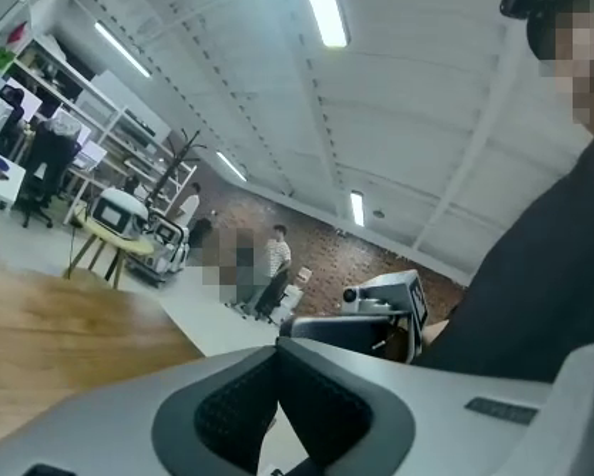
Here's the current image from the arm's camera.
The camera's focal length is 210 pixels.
How far apart, point to point, are point 416,235 and point 329,234? Answer in metres.
Answer:
1.85
Along the viewing direction, how far away is point 329,234? Answer in metres.
Answer:
4.92
distance camera point 416,235
Answer in metres.
Answer:
4.11
Tell me which of point 137,201 and point 378,270 is more distant from the lens.
Answer:
point 378,270
